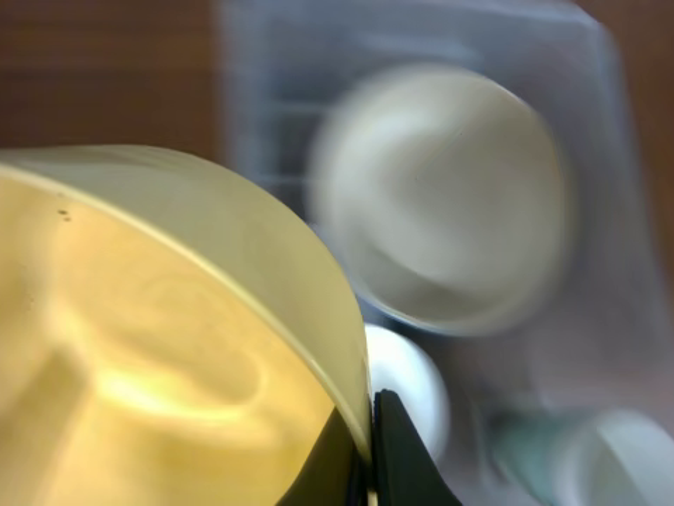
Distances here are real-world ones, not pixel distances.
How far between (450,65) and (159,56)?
11.28 inches

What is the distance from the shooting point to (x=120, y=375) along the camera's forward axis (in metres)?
0.143

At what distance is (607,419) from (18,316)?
30.8cm

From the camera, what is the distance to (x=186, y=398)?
14.3 centimetres

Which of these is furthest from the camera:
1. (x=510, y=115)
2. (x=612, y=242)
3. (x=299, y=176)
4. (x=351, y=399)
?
(x=612, y=242)

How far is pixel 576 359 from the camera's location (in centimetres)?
40.9

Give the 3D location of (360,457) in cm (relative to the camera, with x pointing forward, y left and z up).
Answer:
(7.0, -0.4, -3.2)

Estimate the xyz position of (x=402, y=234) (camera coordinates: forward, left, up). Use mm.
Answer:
(408, -59, 17)

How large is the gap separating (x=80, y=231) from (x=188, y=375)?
0.166 feet

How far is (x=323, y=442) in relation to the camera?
0.071m

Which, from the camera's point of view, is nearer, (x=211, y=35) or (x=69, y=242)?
(x=69, y=242)

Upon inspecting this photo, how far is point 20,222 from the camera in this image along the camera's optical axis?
116 millimetres

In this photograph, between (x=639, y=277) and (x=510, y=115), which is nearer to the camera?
(x=510, y=115)

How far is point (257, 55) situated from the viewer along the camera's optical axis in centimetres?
44.5

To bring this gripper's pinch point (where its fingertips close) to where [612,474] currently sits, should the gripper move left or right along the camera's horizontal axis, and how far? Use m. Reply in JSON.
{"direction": "right", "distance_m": 0.165}

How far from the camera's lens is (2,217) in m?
0.113

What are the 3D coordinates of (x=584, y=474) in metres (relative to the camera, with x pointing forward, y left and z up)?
(0.264, -0.151, -0.135)

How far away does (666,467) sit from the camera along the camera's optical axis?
0.875ft

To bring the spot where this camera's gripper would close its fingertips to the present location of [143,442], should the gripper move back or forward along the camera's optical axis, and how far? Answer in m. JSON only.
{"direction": "forward", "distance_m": 0.048}

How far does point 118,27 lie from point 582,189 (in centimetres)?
47.8

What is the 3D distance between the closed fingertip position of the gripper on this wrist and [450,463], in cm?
32.1

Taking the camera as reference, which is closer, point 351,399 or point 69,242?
point 351,399

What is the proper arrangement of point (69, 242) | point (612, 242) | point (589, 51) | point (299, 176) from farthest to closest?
1. point (589, 51)
2. point (612, 242)
3. point (299, 176)
4. point (69, 242)

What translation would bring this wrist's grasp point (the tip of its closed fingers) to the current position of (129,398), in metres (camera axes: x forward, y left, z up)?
(0.050, 0.070, -0.011)

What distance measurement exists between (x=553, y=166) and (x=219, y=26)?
33.8cm

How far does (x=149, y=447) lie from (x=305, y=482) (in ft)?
0.335

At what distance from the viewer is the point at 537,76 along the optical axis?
19.24 inches
